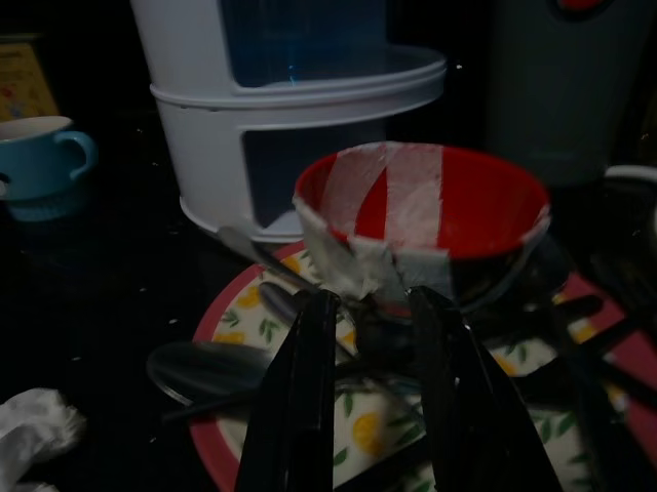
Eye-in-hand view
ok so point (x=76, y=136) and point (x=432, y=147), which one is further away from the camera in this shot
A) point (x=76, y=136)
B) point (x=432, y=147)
A
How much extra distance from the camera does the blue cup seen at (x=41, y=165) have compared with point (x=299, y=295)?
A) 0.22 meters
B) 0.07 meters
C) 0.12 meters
C
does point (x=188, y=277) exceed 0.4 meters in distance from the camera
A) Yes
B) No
B
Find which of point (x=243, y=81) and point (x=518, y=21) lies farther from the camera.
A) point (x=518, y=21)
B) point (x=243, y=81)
A
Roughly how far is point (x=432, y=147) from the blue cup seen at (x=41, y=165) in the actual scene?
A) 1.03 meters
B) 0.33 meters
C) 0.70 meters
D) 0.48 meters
B
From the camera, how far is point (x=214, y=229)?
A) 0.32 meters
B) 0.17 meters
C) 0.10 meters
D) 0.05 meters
A
